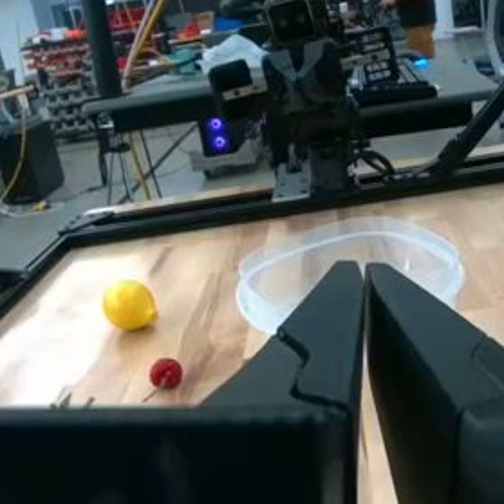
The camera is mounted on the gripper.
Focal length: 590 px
Edge to edge, how wide is the yellow lemon @ (129,302) in mm? Digits only.

43

Range to the yellow lemon @ (129,302) in mm? Digits only.

510

